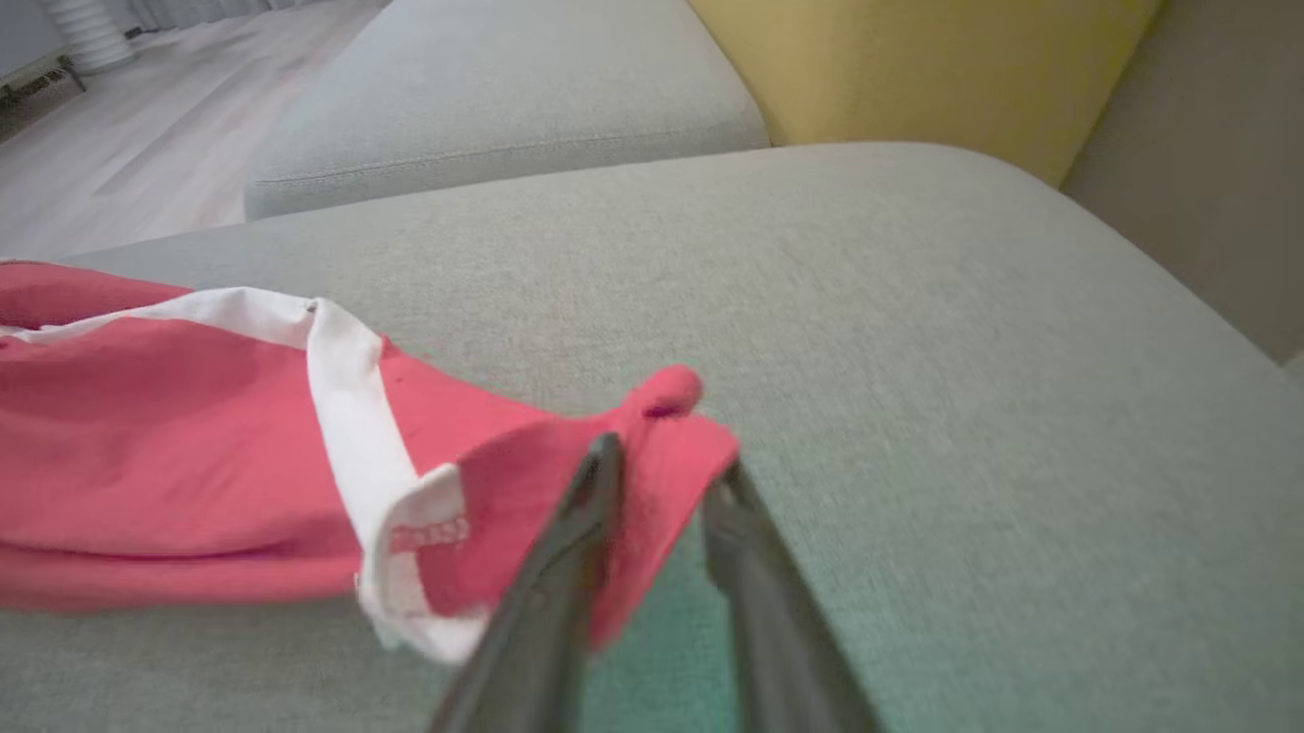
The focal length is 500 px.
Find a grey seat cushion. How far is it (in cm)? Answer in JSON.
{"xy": [482, 90], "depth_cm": 50.8}
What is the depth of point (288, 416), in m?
0.161
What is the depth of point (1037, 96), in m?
0.463
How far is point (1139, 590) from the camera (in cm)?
15.4
